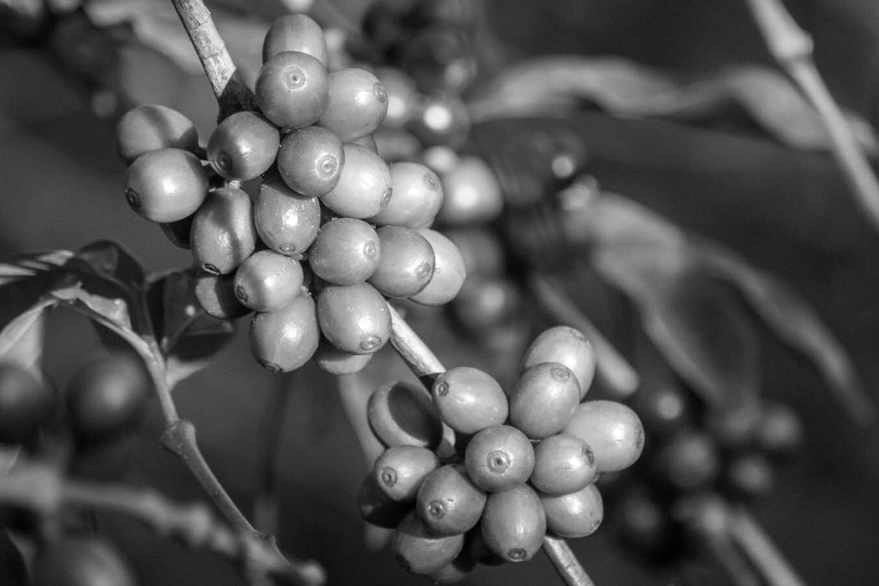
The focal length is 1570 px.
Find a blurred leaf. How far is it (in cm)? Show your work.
Position in the image: (658, 96)
Opposite edges: (474, 96), (876, 134)
Size in the image = sqrt((876 - 474)^2 + (134 - 96)^2) = 404 px
Actual size ≈ 10.2 cm
Depth = focal length * actual size / size in the image = 1570 * 10.2 / 404 = 39.6 cm
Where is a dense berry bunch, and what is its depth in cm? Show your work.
Position in the image: (295, 208)
Opposite edges: (165, 107), (388, 338)
Size in the image = sqrt((388 - 165)^2 + (338 - 107)^2) = 321 px
Actual size ≈ 5.3 cm
Depth = focal length * actual size / size in the image = 1570 * 5.3 / 321 = 25.9 cm
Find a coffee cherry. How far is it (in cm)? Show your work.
Position in the image: (223, 231)
Opposite edges: (214, 274), (232, 187)
Size in the image = sqrt((232 - 214)^2 + (274 - 187)^2) = 89 px
Actual size ≈ 1.4 cm
Depth = focal length * actual size / size in the image = 1570 * 1.4 / 89 = 24.7 cm
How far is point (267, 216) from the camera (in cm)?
25.6
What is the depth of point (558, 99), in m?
0.405
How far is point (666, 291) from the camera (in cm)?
39.9
